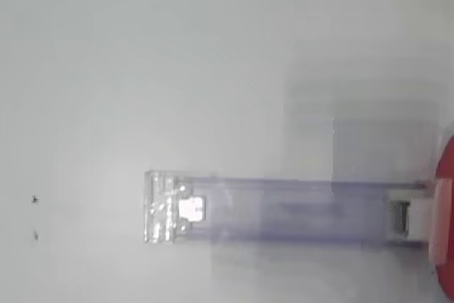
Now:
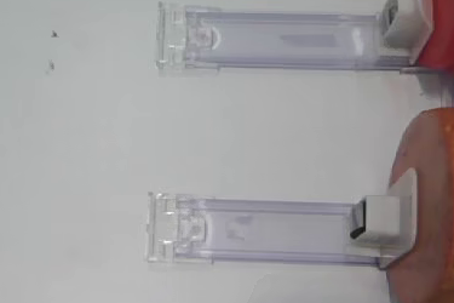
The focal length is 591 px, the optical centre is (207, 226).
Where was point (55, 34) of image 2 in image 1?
[35, 199]
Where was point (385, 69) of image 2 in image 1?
[396, 246]
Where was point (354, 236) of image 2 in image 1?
out of view
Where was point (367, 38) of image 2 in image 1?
[378, 209]
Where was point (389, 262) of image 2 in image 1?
out of view
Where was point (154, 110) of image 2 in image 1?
[145, 288]
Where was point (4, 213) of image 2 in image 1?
out of view
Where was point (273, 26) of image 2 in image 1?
[273, 192]
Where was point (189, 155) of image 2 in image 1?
out of view
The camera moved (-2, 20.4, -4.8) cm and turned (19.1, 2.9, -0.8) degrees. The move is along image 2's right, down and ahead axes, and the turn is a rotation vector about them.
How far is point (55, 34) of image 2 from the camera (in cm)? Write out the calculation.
Match in image 1: (35, 199)
Lens distortion: small
Without the rotation = (35, 199) rotated by (-19.1, -2.9, 0.8) degrees = (-7, 399)
Parallax in y = 399 − 34 = 365 px
Pixels from centre = 399 − 226 = 173 px
Depth = (focal length × move down − pixels from centre × move ahead) / parallax = (591 × 20.4 − 173 × (-4.8)) / 365 = (12056.4 − (-830.4)) / 365 = 12886.8 / 365 = 35.3 cm
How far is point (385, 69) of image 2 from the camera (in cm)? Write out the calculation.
Match in image 1: (396, 246)
Lens distortion: small
Without the rotation = (396, 246) rotated by (-19.1, -2.9, 0.8) degrees = (374, 454)
Parallax in y = 454 − 69 = 385 px
Pixels from centre = 454 − 226 = 228 px
Depth = (focal length × move down − pixels from centre × move ahead) / parallax = (591 × 20.4 − 228 × (-4.8)) / 385 = (12056.4 − (-1094.4)) / 385 = 13150.8 / 385 = 34.2 cm
